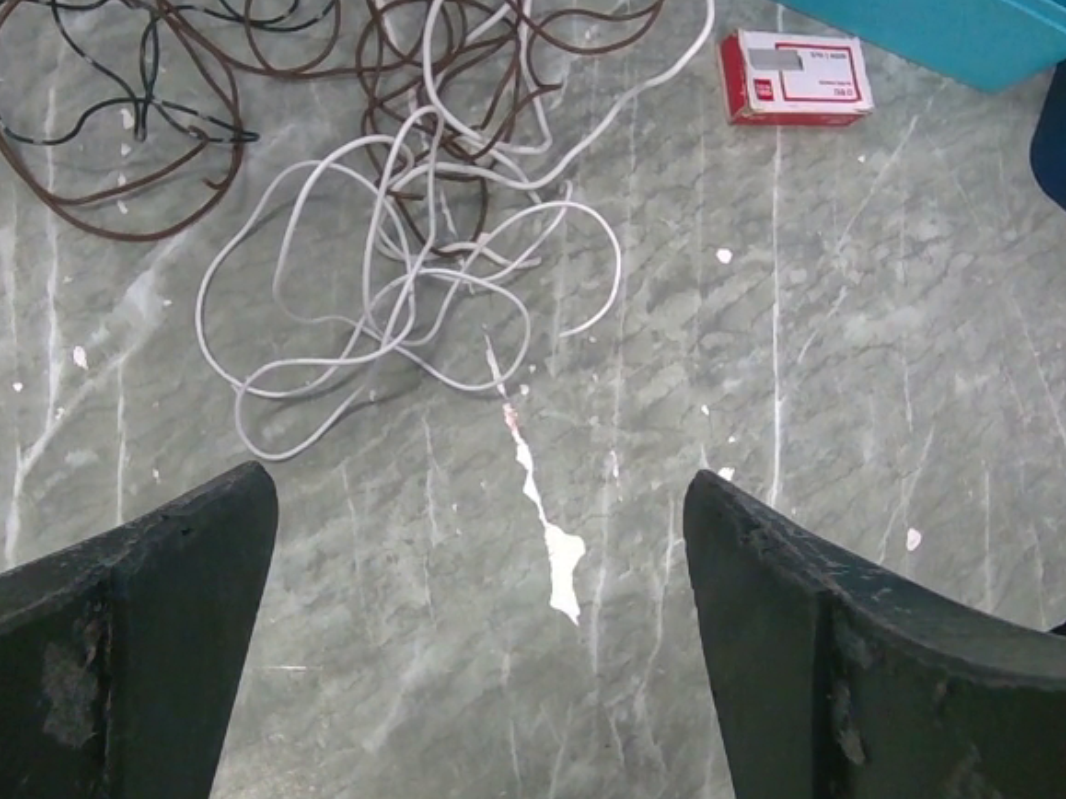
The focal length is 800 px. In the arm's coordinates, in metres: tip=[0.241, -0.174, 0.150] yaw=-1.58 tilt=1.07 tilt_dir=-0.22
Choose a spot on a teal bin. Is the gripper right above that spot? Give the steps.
Teal bin: at (985, 6)
Going straight down, the gripper lands at: (347, 487)
Error right in the picture ≈ 0.266 m
Error up in the picture ≈ 0.218 m
Picture right, in the arm's axes = (cos(yaw), sin(yaw)) = (cos(-1.58), sin(-1.58)) = (-0.009, -1.000)
Picture up, in the arm's axes = (-sin(yaw), cos(yaw)) = (1.000, -0.009)
Move = error right * picture right + error up * picture up = 0.266 * (-0.009, -1.000) + 0.218 * (1.000, -0.009) = (0.216, -0.268) m
Target = tip + move = (0.241, -0.174) + (0.216, -0.268) = (0.457, -0.442) m
Length of the move = sqrt(0.216^2 + (-0.268)^2) = 0.344 m
Lined up (within 0.02 m)? 0.344 >= 0.02, so no
